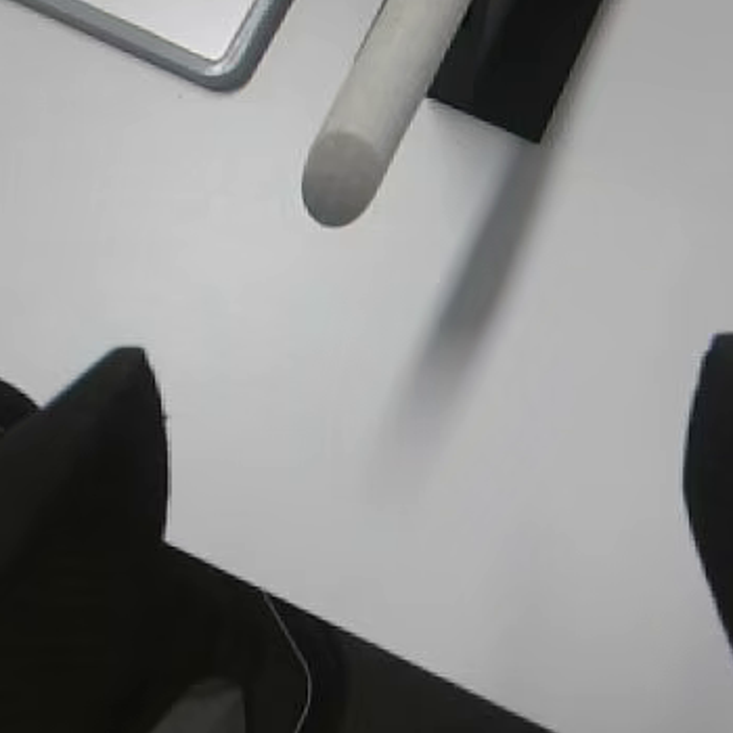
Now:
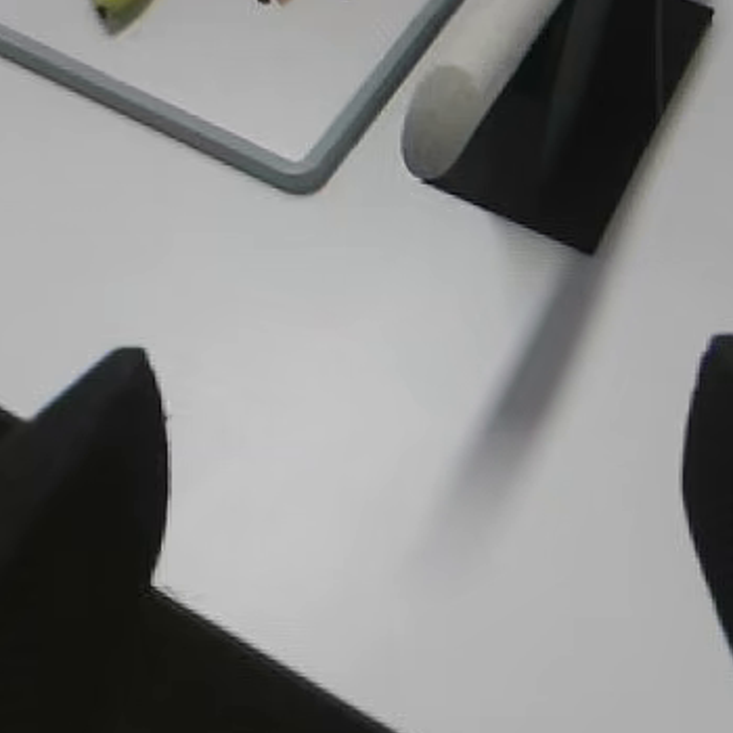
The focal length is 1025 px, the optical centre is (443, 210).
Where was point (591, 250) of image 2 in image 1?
[537, 137]
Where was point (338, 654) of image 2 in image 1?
[306, 573]
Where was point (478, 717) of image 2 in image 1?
[434, 619]
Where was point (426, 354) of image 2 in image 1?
[370, 271]
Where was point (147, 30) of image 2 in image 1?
out of view
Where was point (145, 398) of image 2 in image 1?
on the gripper
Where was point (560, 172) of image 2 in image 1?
[503, 51]
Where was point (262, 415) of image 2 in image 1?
[214, 349]
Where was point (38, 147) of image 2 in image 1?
out of view
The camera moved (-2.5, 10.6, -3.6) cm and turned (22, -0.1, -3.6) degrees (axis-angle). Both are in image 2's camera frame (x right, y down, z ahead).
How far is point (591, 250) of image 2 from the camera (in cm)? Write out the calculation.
Match in image 1: (537, 137)
Lens distortion: small
With the camera's turn undone = (537, 137) rotated by (-22, 0.1, 3.6) degrees = (535, 548)
Shift in y = 548 - 250 = 298 px
Pixels from centre = 548 - 210 = 338 px
Depth = (focal length * move down - pixels from centre * move ahead) / shift = (1025 * 10.6 - 338 * (-3.6)) / 298 = (10865 - (-1216.8)) / 298 = 12081.8 / 298 = 40.5 cm
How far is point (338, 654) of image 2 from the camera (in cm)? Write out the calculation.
Match in image 1: (306, 573)
Lens distortion: small
With the camera's turn undone = (306, 573) rotated by (-22, 0.1, 3.6) degrees = (230, 1103)
Shift in y = 1103 - 654 = 449 px
Pixels from centre = 1103 - 210 = 893 px
Depth = (focal length * move down - pixels from centre * move ahead) / shift = (1025 * 10.6 - 893 * (-3.6)) / 449 = (10865 - (-3214.8)) / 449 = 14079.8 / 449 = 31.4 cm
